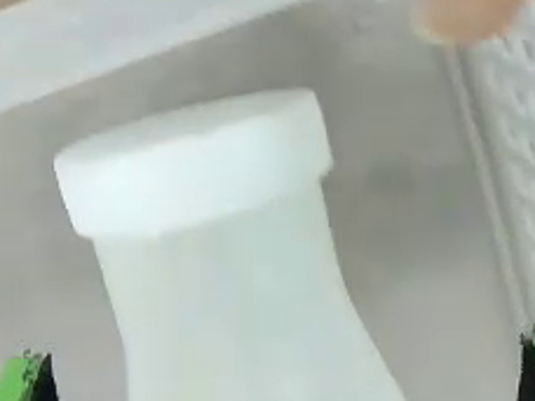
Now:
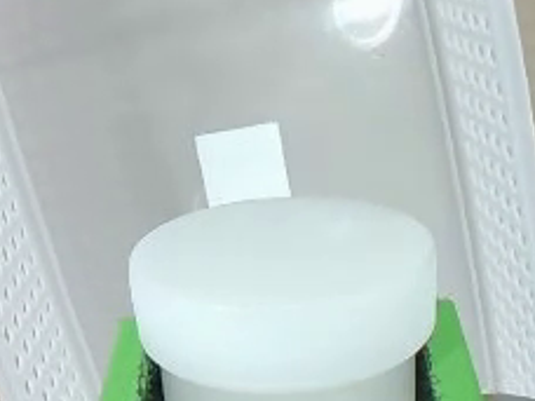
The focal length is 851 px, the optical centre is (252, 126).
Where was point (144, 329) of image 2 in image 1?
moved
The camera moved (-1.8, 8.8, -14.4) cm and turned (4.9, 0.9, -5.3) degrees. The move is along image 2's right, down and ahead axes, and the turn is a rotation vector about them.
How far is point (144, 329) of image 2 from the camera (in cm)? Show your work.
In image 1: it moved, so can't triangulate
Estimated depth ≈ 12.7 cm
